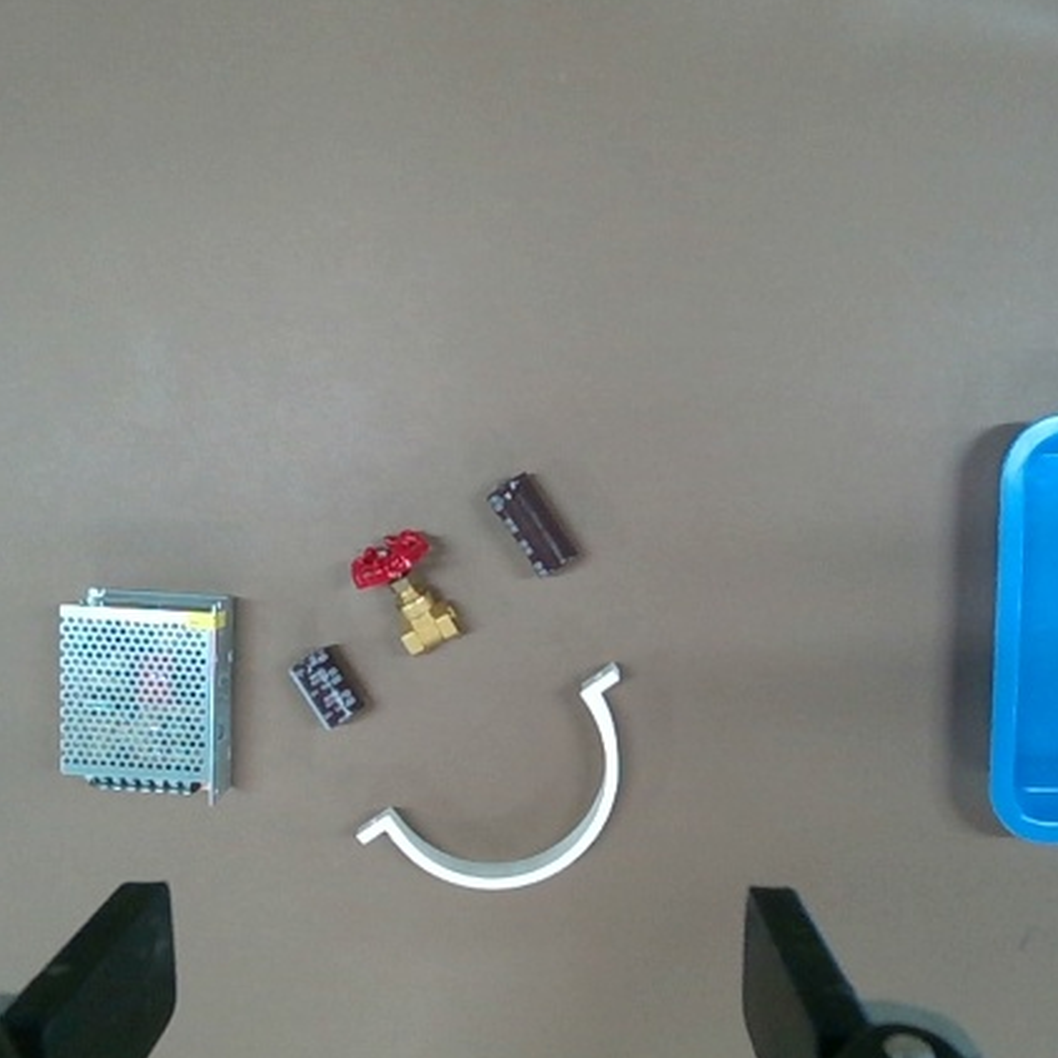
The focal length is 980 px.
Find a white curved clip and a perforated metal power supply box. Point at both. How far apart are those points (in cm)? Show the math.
White curved clip: at (492, 876), depth: about 62.9 cm
Perforated metal power supply box: at (146, 655), depth: about 60.4 cm
Gap in the image plane: about 25.9 cm
Depth gap = 62.9 - 60.4 = 2.5 cm
Distance = sqrt(gap in the image plane^2 + depth gap^2) = sqrt(25.9^2 + 2.5^2) = 26.0 cm
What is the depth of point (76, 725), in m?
0.611
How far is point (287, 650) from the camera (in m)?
0.638
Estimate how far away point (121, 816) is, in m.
0.655
